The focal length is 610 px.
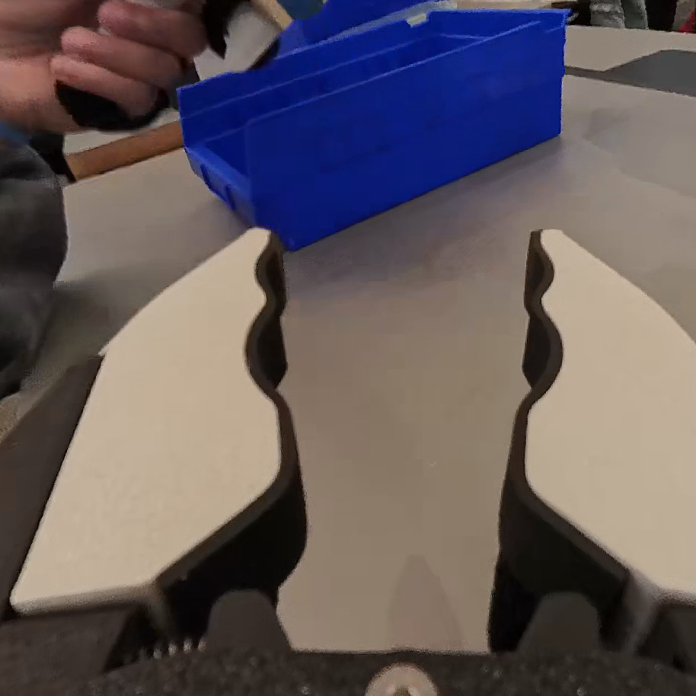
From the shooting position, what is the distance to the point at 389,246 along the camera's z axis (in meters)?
0.420

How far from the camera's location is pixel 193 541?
2.75 inches

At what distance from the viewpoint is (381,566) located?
0.226 m

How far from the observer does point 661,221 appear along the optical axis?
0.354 meters

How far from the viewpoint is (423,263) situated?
39.0 cm

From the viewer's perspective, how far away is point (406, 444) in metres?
0.269

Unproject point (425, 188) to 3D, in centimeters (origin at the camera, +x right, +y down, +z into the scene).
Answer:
(6.6, -13.0, 47.3)

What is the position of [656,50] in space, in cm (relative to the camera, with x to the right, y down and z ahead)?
(36.3, -34.7, 64.1)

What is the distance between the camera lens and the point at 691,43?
0.635 m

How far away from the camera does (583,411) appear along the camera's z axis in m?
0.080

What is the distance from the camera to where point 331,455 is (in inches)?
10.86

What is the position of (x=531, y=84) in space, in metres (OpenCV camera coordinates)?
(0.153, -0.216, 0.464)
